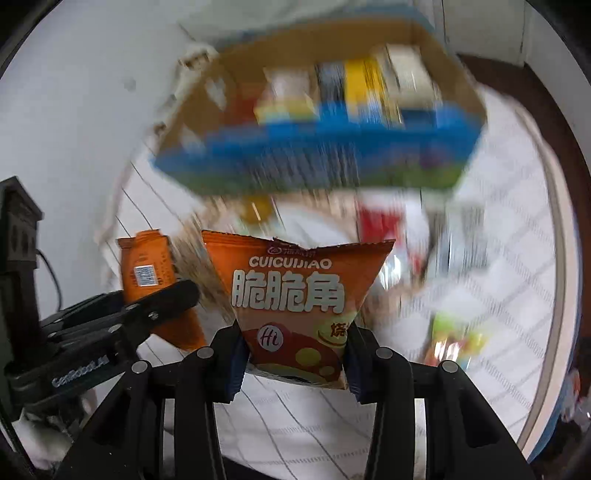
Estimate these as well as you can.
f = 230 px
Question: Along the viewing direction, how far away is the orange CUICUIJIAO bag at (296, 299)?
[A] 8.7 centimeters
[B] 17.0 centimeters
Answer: [A] 8.7 centimeters

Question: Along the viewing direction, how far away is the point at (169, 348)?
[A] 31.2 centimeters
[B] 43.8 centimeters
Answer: [A] 31.2 centimeters

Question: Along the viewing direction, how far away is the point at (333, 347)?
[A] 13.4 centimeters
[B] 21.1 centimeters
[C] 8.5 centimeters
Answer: [C] 8.5 centimeters

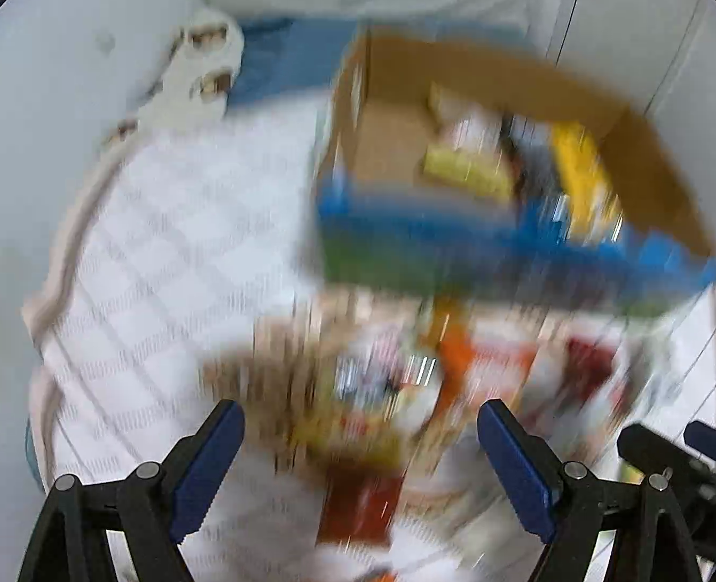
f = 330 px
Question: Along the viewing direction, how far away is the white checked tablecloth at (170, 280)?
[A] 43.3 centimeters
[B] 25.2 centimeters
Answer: [B] 25.2 centimeters

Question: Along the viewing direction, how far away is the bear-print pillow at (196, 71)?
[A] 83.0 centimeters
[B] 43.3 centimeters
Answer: [A] 83.0 centimeters

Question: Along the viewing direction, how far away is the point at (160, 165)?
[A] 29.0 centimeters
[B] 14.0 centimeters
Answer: [A] 29.0 centimeters

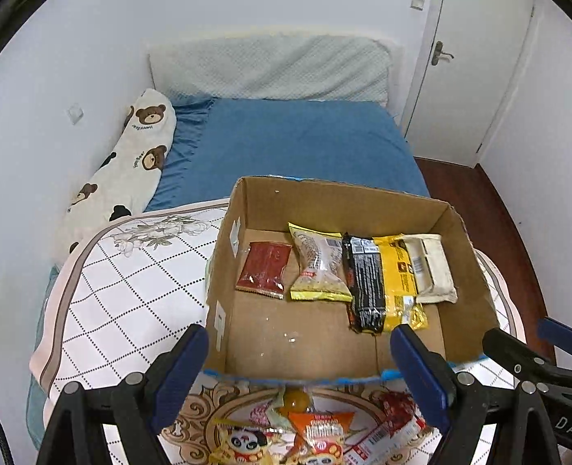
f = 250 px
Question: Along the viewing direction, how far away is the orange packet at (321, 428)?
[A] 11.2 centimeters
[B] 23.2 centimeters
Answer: [B] 23.2 centimeters

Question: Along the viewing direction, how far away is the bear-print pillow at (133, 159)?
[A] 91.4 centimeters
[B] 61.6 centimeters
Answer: [A] 91.4 centimeters

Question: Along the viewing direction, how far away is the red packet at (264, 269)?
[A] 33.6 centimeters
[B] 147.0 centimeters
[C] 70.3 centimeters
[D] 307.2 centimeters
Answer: [A] 33.6 centimeters

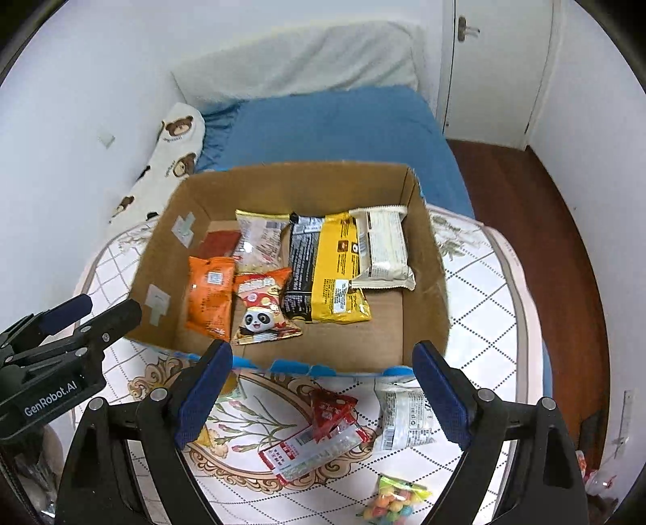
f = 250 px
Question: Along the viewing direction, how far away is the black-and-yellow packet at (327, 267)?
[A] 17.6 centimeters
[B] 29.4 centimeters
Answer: [B] 29.4 centimeters

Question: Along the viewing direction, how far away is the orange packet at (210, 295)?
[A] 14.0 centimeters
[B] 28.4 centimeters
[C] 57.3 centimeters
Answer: [B] 28.4 centimeters

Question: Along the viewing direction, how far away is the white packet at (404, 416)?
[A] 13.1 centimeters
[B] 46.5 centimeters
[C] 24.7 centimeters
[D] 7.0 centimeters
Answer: [C] 24.7 centimeters

